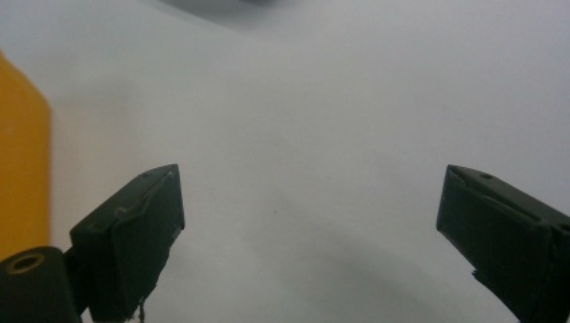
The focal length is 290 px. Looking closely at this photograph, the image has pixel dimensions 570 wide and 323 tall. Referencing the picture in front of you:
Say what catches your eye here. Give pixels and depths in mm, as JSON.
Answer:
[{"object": "block", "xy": [23, 167], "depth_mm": 128}]

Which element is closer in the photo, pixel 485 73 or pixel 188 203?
pixel 188 203

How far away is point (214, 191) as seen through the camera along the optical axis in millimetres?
143

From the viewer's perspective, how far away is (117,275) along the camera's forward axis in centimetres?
6.0

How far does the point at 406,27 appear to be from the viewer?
213 mm

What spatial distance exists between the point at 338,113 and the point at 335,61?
0.04 metres

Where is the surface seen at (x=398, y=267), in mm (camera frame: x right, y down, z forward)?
(50, 46, 127)

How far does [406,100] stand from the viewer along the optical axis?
0.18 metres

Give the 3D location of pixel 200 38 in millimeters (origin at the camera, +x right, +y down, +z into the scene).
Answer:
(-58, -85, 201)

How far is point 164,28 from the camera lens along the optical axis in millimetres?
205

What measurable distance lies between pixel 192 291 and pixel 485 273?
10.3 cm

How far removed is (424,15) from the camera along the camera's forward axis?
221mm

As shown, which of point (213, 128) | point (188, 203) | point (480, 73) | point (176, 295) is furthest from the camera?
point (480, 73)

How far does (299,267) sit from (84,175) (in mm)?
114

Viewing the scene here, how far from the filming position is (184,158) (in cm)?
15.1

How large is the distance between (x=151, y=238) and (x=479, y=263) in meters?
0.08

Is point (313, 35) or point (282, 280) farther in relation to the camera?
point (313, 35)

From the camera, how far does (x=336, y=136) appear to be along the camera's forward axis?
0.528ft
